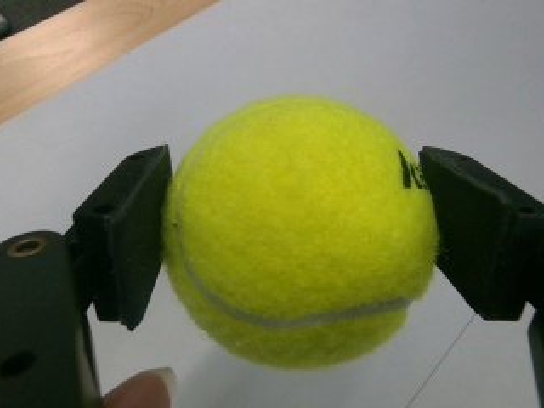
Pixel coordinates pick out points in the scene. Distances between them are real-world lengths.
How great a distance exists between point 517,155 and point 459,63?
9.1cm

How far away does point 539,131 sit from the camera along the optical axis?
279mm

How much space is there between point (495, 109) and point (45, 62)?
1.198ft

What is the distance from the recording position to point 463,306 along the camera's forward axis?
21.7 cm

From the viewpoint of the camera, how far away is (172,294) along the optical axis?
207mm

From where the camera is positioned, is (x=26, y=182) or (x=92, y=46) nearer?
(x=26, y=182)

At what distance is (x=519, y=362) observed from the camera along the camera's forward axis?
206mm

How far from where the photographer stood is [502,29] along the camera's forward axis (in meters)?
0.327

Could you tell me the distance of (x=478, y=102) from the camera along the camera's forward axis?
28.7 cm

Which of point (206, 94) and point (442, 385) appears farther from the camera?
point (206, 94)

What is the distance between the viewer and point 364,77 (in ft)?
0.945

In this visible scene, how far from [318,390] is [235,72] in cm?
22.3

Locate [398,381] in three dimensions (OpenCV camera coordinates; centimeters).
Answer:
(6.8, 9.5, 19.6)

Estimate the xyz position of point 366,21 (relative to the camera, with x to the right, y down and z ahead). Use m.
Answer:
(0.081, -0.157, 0.317)

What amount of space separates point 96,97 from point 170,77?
2.17 inches

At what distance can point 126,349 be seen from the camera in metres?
0.192

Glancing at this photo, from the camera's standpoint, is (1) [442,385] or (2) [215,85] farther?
(2) [215,85]

